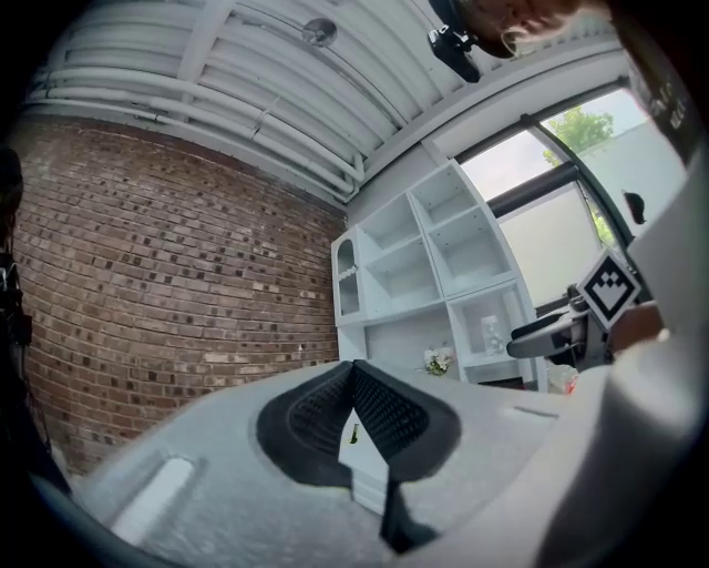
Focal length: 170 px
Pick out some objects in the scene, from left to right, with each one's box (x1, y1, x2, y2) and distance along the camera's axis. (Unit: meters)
1. white shelf unit: [332, 162, 546, 390]; 0.974 m
2. white flower: [438, 347, 454, 364]; 0.578 m

